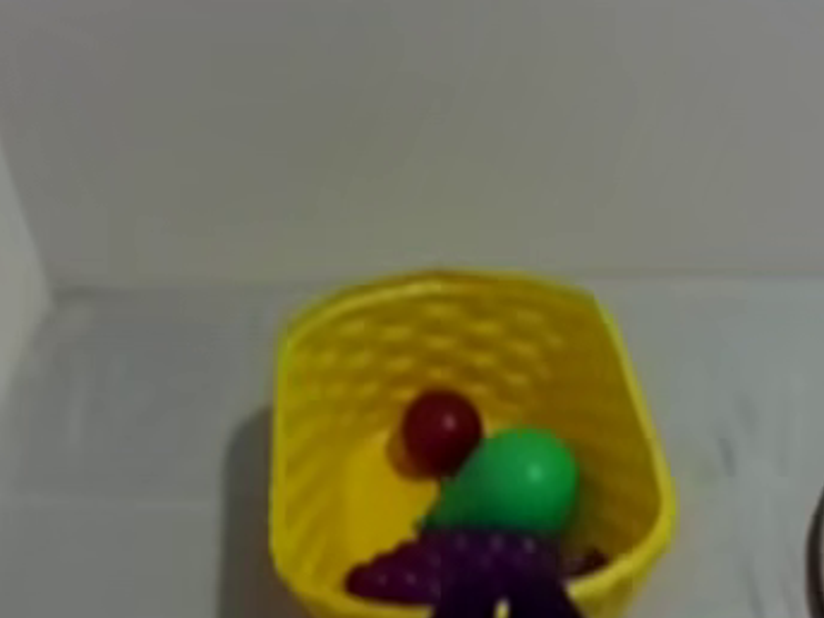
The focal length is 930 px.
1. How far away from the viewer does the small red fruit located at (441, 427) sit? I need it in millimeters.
The camera is 545 millimeters from the small red fruit located at (441, 427).
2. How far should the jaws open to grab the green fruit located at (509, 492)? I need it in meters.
Best guess: 0.065 meters.
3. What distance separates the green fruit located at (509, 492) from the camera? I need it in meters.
Roughly 0.491 meters from the viewpoint.
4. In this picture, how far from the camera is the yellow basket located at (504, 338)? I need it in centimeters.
57.0 centimeters.
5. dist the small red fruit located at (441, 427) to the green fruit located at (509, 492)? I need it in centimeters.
Roughly 7.3 centimeters in a straight line.
